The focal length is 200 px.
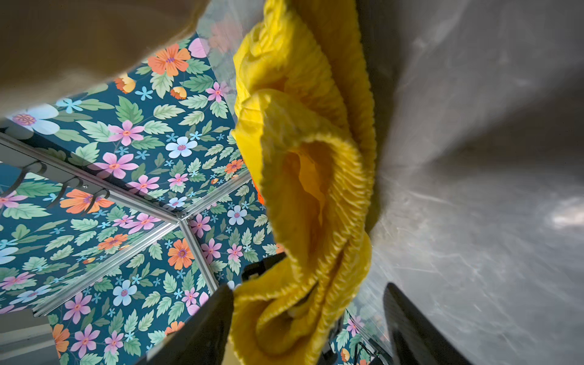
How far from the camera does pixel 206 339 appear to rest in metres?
0.064

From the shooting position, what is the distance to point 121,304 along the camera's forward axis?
804mm

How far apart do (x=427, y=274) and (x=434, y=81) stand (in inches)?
5.28

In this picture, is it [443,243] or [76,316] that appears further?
[76,316]

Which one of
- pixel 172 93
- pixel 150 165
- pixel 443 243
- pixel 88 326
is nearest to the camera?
pixel 443 243

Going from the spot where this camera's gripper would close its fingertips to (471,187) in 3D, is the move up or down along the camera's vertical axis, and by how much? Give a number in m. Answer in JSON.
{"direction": "up", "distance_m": 0.046}

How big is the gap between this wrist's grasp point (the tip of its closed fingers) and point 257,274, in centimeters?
12.0

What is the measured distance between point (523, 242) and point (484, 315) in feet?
0.239

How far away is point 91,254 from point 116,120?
582 millimetres

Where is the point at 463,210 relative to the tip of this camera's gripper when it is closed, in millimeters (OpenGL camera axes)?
(74, 35, -1)

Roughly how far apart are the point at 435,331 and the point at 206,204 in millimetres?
1017

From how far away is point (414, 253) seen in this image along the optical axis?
0.498ft

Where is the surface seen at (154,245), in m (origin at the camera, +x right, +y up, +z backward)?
(-0.659, -0.283, -0.885)

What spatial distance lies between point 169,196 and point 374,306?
30.99 inches

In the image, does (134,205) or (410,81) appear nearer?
(410,81)

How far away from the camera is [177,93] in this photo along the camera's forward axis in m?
0.507

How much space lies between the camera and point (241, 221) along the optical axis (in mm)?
944

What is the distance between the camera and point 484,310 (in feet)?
0.392

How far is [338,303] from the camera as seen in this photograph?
123mm

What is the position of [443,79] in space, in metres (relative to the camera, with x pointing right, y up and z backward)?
(0.049, 0.032, -0.073)

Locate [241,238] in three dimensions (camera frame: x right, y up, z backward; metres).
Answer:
(-0.289, -0.261, -0.918)

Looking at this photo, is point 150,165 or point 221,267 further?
point 221,267

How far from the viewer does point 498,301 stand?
0.349 ft

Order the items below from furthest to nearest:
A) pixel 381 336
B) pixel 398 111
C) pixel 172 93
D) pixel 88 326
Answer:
pixel 88 326
pixel 172 93
pixel 398 111
pixel 381 336

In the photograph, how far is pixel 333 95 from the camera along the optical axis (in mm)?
83

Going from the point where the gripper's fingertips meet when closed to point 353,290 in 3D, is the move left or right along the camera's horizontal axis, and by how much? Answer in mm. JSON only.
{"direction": "right", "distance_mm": 30}

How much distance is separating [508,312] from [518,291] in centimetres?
2.1
